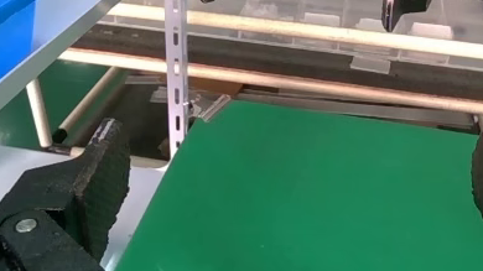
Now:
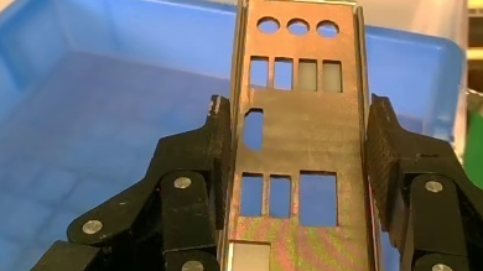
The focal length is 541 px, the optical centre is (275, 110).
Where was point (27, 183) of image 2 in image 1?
out of view
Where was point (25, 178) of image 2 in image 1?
out of view
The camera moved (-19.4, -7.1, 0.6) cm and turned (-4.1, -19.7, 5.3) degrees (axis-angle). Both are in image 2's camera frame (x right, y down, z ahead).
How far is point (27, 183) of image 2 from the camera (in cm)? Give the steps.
In image 1: out of view, so can't triangulate
Depth ≈ 40.2 cm
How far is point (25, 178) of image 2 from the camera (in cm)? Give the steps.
In image 1: out of view, so can't triangulate
Depth ≈ 40.5 cm
